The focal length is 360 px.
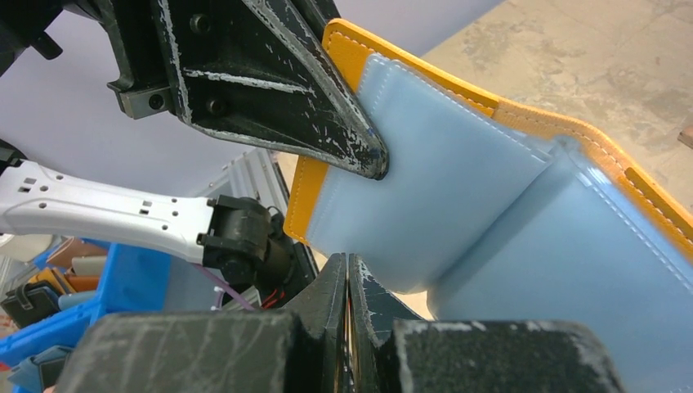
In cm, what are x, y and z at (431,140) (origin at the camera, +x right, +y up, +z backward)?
(2.3, 1.8, -10.6)

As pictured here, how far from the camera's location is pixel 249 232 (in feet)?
1.307

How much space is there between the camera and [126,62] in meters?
0.127

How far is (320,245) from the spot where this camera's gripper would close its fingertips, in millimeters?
16

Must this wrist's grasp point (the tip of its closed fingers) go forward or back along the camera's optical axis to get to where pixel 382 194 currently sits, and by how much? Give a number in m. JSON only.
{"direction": "back", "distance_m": 0.023}

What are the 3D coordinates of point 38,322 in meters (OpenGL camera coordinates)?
(-0.443, -0.171, -0.494)

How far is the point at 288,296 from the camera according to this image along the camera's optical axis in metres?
0.480

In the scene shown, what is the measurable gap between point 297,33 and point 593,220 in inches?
3.95

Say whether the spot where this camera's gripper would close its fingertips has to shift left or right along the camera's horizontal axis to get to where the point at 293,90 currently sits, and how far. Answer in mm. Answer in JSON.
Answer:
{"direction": "left", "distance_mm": 18}

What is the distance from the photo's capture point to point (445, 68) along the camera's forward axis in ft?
1.962

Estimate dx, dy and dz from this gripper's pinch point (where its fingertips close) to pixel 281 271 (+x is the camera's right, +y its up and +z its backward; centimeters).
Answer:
(-9.3, -6.7, -32.3)

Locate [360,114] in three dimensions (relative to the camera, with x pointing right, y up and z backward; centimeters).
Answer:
(0.2, 2.7, -11.2)

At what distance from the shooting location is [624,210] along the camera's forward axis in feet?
0.298

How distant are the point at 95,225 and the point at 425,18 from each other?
59.6cm

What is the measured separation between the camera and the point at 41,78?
0.485 meters

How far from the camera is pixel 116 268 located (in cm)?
50.6

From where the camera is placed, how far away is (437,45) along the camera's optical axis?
0.640 metres

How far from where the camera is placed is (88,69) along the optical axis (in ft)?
1.639

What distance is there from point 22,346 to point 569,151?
0.693 metres

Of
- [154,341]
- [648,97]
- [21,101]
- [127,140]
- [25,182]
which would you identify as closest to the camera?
[154,341]

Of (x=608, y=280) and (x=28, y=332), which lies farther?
(x=28, y=332)

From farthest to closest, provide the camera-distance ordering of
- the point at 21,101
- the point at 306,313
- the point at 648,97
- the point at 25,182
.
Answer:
1. the point at 21,101
2. the point at 648,97
3. the point at 25,182
4. the point at 306,313

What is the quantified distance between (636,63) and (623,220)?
50.2 centimetres

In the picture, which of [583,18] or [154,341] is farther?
[583,18]

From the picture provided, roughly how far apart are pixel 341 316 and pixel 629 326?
0.078 m

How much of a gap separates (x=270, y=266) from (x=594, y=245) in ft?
1.314
